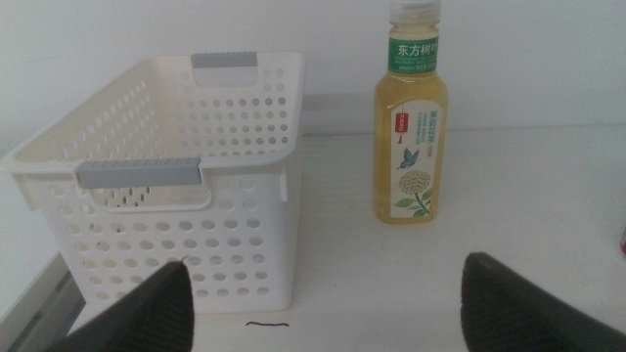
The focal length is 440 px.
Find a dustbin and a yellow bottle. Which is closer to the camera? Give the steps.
Dustbin: pixel (245, 147), depth ~ 53.5 cm
Yellow bottle: pixel (413, 116), depth ~ 37.4 cm
Comparison: 37.4 < 53.5
Answer: yellow bottle
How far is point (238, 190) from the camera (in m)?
0.265
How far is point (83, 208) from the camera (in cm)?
28.1
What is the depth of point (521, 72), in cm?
58.8
